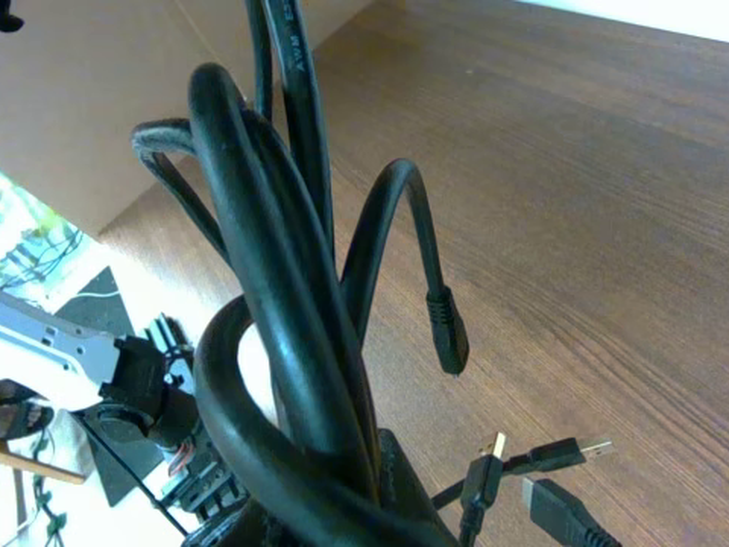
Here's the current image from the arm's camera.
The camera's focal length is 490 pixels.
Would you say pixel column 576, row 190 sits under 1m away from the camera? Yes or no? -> Yes
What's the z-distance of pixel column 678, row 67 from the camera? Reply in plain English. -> About 0.593m.
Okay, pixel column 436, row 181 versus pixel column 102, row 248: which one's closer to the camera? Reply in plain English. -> Pixel column 436, row 181, I think.
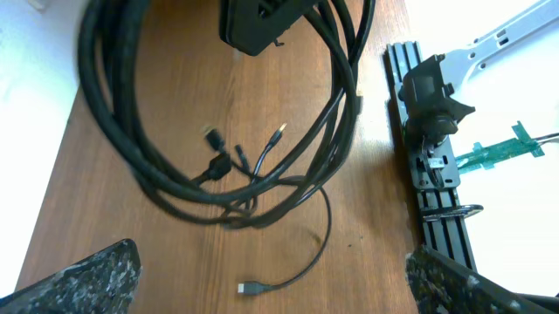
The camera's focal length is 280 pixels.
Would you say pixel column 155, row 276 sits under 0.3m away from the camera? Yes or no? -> No
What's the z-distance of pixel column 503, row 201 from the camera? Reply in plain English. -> About 0.437m.
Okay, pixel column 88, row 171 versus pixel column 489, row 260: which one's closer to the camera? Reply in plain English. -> Pixel column 489, row 260, I think.
